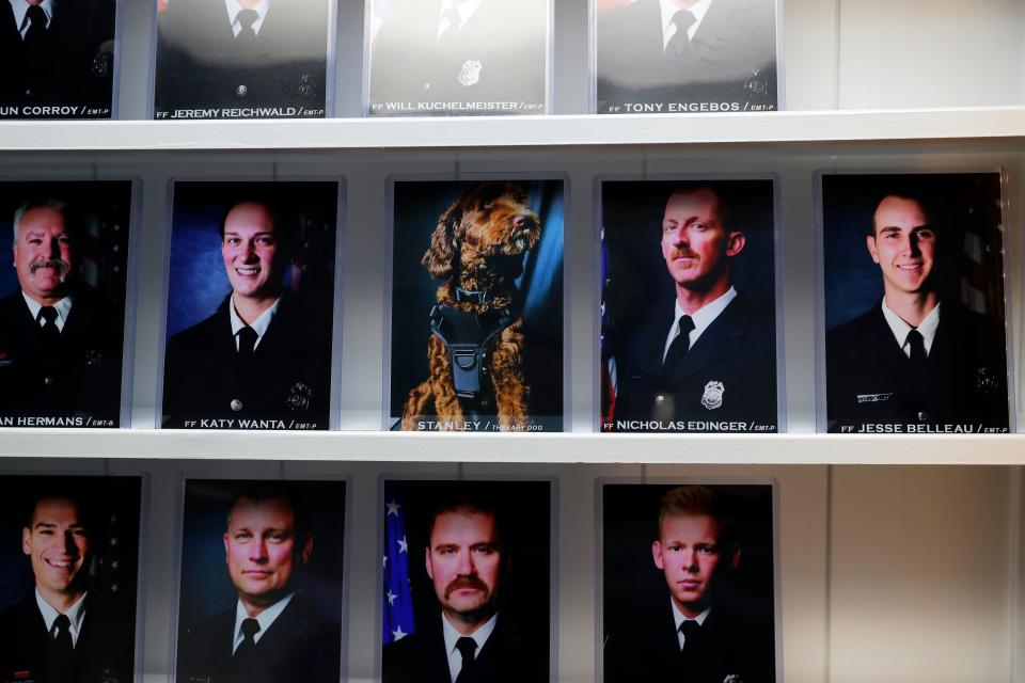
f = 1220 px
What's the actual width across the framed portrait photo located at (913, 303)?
124mm
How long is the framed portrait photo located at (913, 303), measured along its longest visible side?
179mm
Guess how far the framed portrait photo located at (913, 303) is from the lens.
847mm
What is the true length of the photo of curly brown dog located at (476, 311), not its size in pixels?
170mm
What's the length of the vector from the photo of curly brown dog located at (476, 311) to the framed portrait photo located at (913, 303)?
304mm
